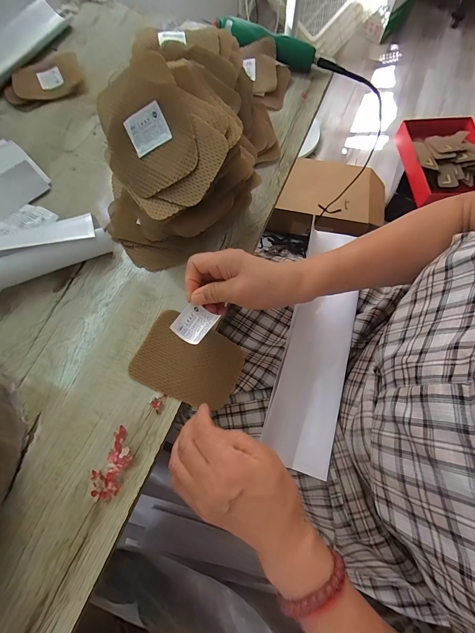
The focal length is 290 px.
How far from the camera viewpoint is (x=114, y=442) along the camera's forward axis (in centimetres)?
33.0

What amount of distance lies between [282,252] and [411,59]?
133.0 cm

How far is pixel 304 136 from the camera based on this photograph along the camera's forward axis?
507 mm

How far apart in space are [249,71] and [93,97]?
297 millimetres

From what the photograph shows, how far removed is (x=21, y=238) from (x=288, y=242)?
2.767ft

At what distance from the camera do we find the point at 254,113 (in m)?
0.478

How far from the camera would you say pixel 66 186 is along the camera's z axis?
18.92 inches

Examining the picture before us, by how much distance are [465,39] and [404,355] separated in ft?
7.183

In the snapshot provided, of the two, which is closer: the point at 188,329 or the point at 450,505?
the point at 450,505

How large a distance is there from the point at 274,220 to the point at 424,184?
49.2 cm

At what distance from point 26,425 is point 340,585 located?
354 millimetres

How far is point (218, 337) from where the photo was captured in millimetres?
371

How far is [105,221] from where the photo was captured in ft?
1.502

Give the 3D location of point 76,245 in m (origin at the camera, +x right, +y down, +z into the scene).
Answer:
(-0.216, -0.095, 0.391)

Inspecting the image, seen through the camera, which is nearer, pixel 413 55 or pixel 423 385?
pixel 423 385

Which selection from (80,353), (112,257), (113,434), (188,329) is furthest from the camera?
(112,257)

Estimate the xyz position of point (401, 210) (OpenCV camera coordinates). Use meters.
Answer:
(0.588, -0.378, 1.045)

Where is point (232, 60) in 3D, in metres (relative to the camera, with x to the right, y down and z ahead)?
(-0.007, -0.382, 0.437)

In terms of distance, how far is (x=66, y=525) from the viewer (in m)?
0.306

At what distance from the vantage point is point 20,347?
378 mm

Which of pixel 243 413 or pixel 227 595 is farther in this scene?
pixel 227 595

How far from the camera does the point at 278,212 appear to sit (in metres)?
0.999

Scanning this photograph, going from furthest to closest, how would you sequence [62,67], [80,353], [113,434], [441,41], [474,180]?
[441,41] → [474,180] → [62,67] → [80,353] → [113,434]
